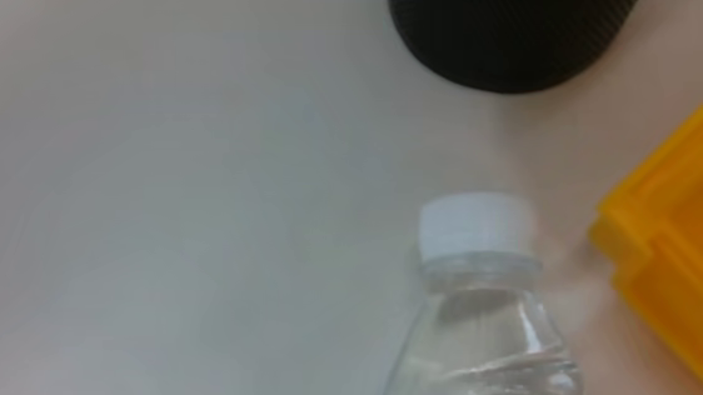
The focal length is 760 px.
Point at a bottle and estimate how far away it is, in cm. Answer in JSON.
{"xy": [504, 31], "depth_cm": 21.5}
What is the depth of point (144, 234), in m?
0.248
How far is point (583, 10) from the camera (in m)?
0.203
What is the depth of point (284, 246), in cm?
24.3
